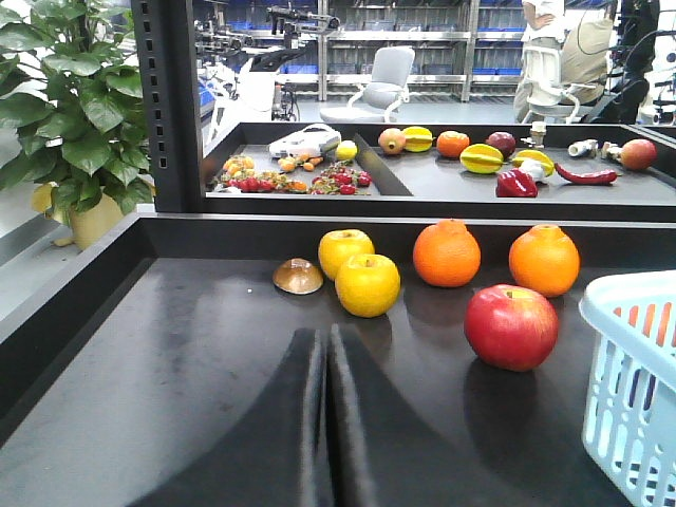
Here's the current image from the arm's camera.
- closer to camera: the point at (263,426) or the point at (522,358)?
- the point at (263,426)
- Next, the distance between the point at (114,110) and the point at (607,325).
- 1.960 m
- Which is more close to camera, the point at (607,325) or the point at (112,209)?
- the point at (607,325)
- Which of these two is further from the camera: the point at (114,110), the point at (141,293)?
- the point at (114,110)
